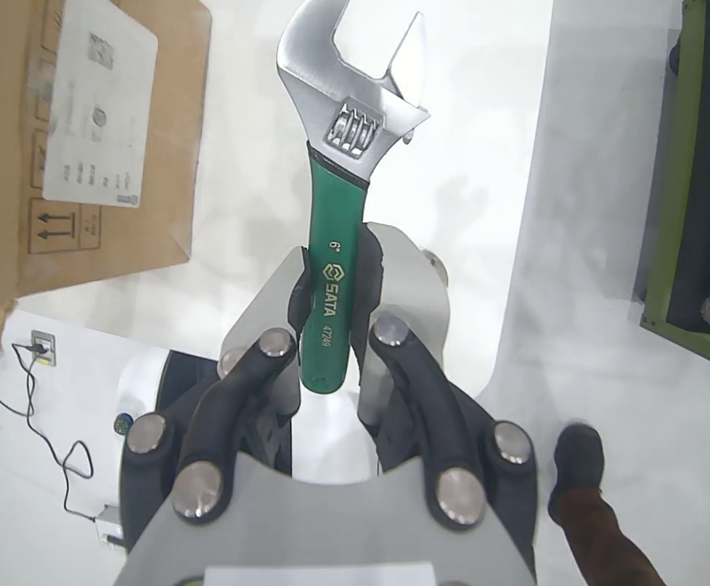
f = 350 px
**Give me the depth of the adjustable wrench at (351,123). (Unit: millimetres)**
102 mm.

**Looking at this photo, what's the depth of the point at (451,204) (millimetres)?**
It's 276 mm away.

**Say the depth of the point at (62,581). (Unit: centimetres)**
Roughly 133.9 cm.

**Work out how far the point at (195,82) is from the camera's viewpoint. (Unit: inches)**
Looks like 11.1 in.

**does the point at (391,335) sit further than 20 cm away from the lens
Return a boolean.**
false

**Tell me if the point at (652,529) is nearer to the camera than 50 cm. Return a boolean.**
false

